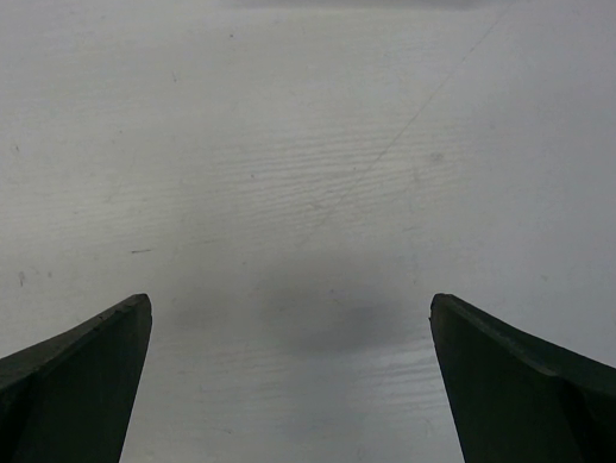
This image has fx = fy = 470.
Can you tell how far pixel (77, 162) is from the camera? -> Roughly 0.230 metres from the viewpoint.
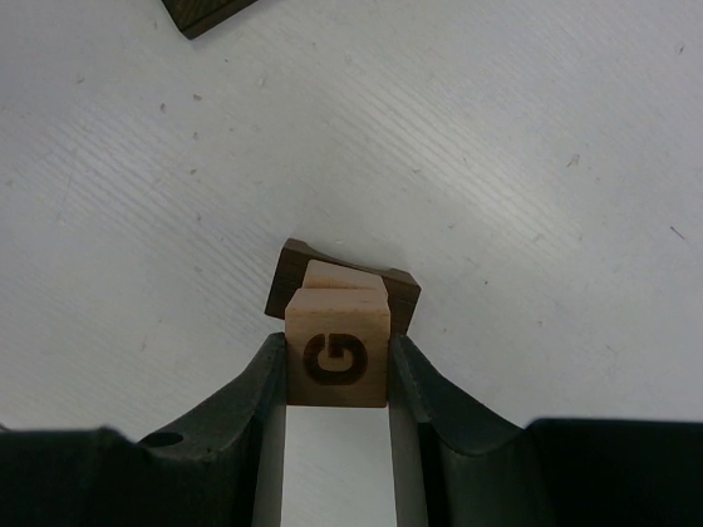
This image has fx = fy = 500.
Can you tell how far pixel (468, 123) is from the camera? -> Roughly 0.206 metres from the viewpoint.
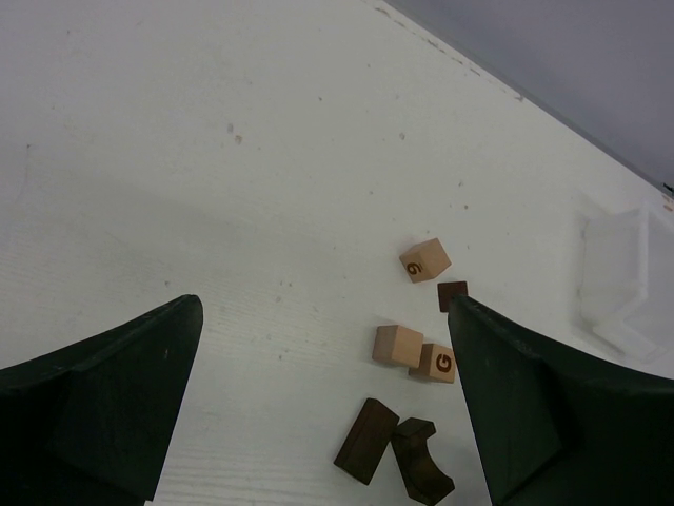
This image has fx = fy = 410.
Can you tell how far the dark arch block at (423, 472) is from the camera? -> Roughly 0.344 metres from the viewpoint.
